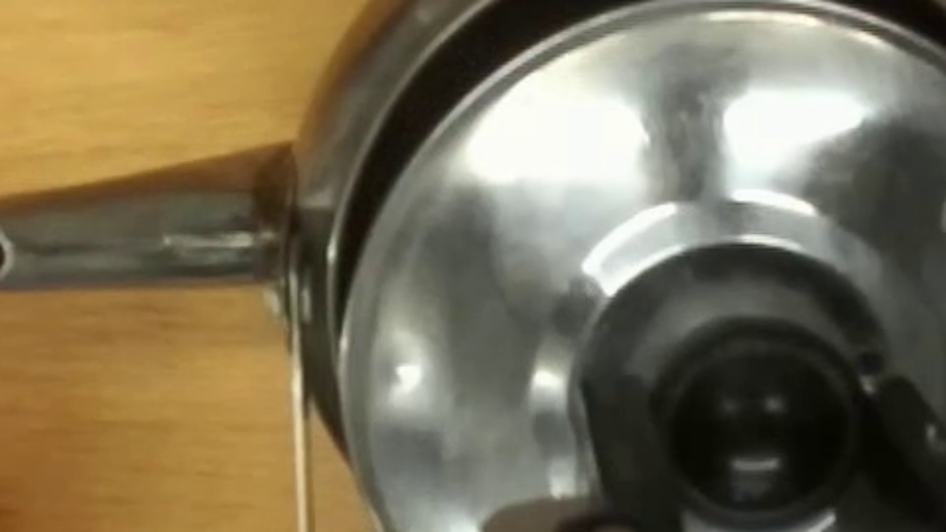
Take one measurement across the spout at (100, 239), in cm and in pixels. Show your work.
Real size ≈ 1.4 cm
Opposite edges: (97, 182), (104, 290)
Apparent size = √((104 - 97)² + (290 - 182)²) = 108 px
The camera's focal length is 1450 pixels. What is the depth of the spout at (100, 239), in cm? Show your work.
Distance from the camera = focal length · real size / apparent size = 1450 · 1.4 / 108 = 18.8 cm
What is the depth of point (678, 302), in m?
0.165
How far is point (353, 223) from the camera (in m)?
0.176
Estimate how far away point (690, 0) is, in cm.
16.5
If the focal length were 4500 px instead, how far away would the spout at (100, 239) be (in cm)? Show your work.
Distance from the camera = focal length · real size / apparent size = 4500 · 1.4 / 108 = 58.3 cm
